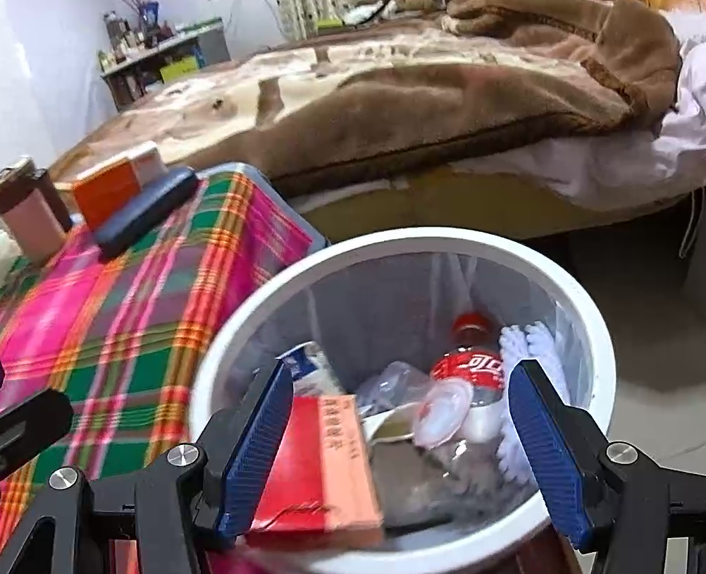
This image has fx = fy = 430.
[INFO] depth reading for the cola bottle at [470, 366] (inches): 10
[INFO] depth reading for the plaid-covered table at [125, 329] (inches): 13
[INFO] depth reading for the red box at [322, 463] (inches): 8
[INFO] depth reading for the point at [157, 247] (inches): 16
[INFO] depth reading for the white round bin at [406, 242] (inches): 13
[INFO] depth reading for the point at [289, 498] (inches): 7
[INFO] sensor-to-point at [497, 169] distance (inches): 25
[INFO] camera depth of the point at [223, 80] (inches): 58
